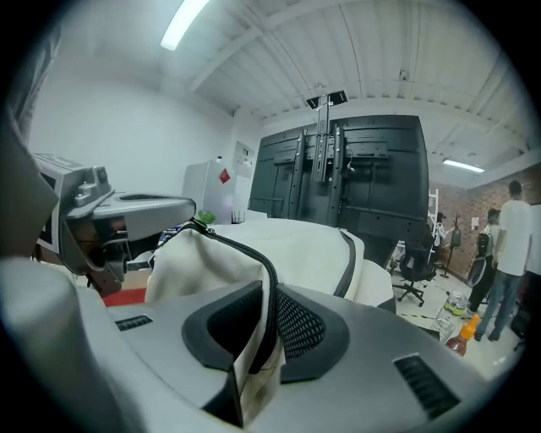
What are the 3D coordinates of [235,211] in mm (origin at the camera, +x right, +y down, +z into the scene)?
(-634, -86, 2397)

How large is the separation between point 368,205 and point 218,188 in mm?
1589

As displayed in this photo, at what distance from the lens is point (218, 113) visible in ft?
6.309

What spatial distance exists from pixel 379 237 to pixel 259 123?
9.967 ft

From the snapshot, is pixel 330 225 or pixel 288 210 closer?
pixel 330 225

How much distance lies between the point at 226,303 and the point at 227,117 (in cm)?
291.0

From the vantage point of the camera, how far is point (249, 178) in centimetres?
256.1

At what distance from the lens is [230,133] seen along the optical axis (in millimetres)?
2177

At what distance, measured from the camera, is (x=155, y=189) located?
143.3 cm

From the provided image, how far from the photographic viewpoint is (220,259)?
5.37 inches

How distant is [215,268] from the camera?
5.40 inches

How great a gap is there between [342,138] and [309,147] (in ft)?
0.678

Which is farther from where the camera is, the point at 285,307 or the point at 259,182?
the point at 259,182

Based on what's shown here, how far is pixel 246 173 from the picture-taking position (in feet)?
8.098

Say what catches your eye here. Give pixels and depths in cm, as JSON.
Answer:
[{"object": "zipper track", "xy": [246, 250], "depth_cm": 13.1}]

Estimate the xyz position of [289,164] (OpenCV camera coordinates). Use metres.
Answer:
(0.139, -0.340, 0.814)

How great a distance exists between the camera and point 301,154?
67.8 centimetres

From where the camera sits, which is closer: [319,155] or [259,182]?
[319,155]
